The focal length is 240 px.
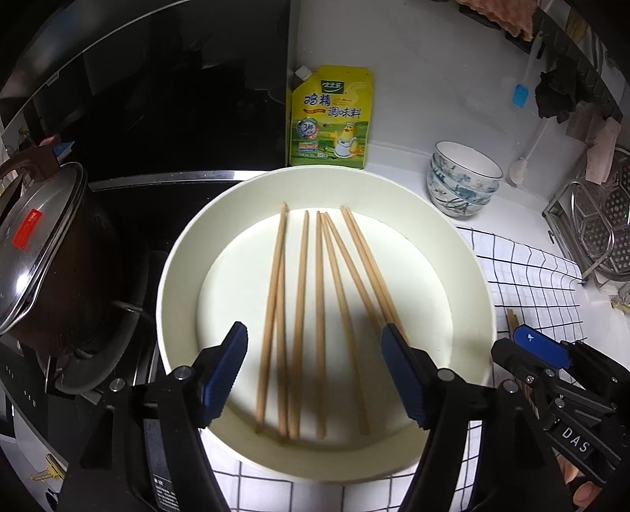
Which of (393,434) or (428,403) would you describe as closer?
(428,403)

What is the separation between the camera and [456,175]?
275 millimetres

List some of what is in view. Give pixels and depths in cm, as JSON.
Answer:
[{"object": "chopstick-filled plate", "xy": [184, 275], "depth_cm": 19.3}]

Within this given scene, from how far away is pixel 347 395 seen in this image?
0.595 ft

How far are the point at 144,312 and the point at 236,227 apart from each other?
13.1cm

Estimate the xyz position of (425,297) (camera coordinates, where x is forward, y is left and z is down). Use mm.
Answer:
(239, -120, 35)

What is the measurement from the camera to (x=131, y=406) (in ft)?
0.175

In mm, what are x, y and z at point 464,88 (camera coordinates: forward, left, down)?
(259, -246, -289)

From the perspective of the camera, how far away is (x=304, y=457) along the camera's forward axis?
0.138m

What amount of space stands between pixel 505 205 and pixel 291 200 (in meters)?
0.477

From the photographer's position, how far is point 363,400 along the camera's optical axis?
17.9 centimetres

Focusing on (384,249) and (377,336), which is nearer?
(377,336)

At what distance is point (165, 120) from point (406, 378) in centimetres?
40.8

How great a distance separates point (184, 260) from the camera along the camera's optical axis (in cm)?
19.1

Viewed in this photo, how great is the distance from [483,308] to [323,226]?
192 millimetres

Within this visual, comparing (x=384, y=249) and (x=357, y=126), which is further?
(x=357, y=126)

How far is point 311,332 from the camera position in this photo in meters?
0.210

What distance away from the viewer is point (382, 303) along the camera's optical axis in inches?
9.00
